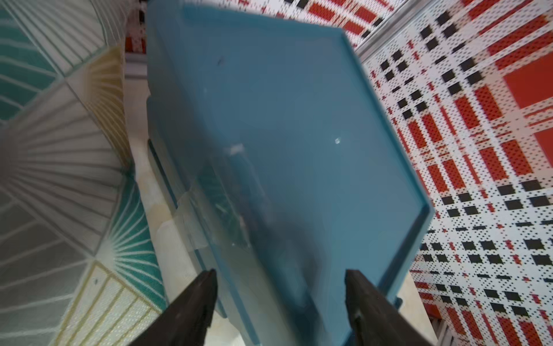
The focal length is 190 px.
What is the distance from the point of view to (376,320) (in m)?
0.066

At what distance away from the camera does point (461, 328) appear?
52.4cm

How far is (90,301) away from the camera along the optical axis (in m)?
0.119

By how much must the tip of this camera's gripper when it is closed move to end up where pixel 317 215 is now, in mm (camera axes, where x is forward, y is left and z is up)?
(19, -22, 26)

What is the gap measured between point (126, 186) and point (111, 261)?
58 millimetres

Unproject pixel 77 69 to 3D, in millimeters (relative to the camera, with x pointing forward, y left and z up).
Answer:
(152, 158, 75)

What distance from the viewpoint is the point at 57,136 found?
0.423 ft

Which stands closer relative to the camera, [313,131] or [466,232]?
[313,131]

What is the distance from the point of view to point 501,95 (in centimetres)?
38.6

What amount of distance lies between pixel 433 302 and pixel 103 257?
77.5cm

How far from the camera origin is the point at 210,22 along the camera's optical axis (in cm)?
11.3

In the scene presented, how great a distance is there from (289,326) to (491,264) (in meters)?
0.623

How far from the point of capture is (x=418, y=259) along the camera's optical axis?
1.875ft

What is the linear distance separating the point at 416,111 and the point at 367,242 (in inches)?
19.95

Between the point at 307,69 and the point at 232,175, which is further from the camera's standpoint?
the point at 307,69

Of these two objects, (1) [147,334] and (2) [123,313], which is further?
(2) [123,313]

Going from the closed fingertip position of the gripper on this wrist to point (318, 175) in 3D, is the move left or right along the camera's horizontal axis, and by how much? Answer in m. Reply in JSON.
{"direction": "right", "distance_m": 0.025}

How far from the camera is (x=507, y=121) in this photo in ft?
1.267

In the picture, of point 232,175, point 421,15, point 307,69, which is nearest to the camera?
point 232,175

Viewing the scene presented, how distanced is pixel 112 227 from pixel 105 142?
6.5cm

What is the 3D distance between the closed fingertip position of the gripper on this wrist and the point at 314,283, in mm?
18

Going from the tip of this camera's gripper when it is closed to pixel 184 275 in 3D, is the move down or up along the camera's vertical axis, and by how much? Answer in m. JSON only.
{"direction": "down", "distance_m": 0.078}

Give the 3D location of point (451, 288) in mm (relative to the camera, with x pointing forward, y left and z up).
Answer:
(522, -462, -295)

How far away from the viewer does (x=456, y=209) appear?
1.570 ft

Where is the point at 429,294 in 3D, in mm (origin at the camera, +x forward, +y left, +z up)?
(568, -439, -339)

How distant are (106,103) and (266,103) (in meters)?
0.152

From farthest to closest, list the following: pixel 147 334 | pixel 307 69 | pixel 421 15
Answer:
pixel 421 15
pixel 307 69
pixel 147 334
